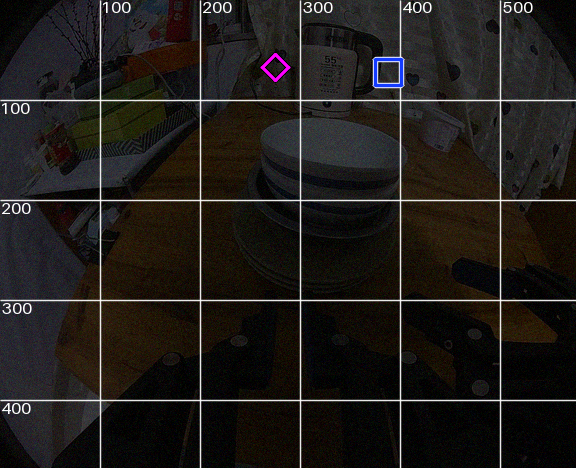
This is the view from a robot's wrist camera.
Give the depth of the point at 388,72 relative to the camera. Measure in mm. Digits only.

472

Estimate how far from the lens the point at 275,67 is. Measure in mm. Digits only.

499

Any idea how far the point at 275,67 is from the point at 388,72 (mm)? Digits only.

342

